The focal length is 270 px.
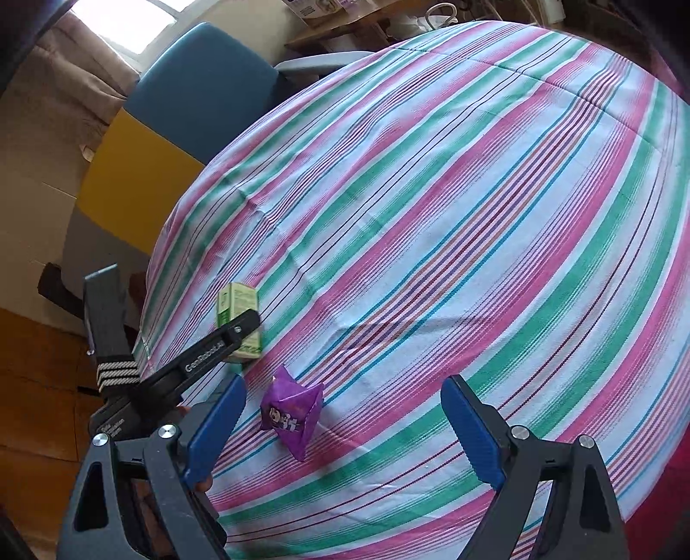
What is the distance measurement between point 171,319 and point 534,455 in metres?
0.447

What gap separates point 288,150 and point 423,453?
0.350 meters

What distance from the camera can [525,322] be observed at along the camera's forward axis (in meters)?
0.126

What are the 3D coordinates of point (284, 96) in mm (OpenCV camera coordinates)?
(-176, -624, 616)

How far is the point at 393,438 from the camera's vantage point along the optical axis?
147 mm

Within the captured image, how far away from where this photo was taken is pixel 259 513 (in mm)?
178

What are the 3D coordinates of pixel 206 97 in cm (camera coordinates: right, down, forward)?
(-39.8, -59.8, 52.7)

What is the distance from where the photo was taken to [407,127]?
0.697ft

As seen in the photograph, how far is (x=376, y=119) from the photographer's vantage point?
23.6 cm

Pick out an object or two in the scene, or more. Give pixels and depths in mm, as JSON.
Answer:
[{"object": "purple packet", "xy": [293, 413], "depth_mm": 158}]

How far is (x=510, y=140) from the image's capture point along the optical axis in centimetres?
15.4

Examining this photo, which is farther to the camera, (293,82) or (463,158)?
(293,82)

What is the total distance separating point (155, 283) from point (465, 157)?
455 mm

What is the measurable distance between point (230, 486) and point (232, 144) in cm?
44.5

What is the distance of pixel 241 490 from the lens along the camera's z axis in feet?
0.648

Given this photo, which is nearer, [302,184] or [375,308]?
[375,308]

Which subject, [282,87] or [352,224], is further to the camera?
[282,87]

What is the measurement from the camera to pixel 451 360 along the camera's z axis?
0.145 metres
